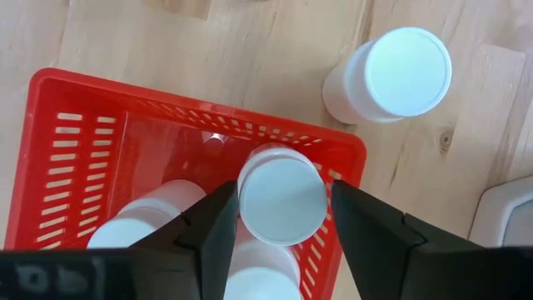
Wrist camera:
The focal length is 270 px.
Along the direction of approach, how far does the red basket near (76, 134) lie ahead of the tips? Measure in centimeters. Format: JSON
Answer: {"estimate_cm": 4.1}
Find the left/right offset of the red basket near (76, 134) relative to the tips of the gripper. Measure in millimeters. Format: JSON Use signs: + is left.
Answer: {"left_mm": 111}
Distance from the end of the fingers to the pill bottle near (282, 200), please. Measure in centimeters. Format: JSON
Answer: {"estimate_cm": 0.5}
